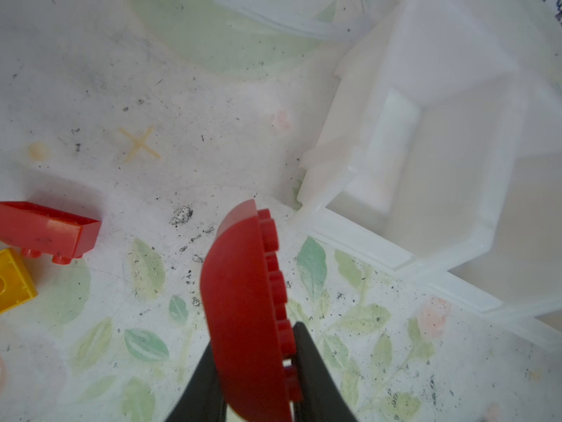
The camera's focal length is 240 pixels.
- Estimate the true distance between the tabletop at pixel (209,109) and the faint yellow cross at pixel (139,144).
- 59 mm
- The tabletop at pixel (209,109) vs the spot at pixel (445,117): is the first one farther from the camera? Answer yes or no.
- no
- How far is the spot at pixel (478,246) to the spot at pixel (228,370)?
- 193 mm
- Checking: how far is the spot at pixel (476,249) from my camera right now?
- 181 mm
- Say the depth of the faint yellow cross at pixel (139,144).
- 167 mm
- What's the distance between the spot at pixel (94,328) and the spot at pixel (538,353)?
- 513 mm
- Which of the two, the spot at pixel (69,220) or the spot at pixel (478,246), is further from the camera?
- the spot at pixel (478,246)
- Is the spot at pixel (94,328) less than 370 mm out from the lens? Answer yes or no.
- yes
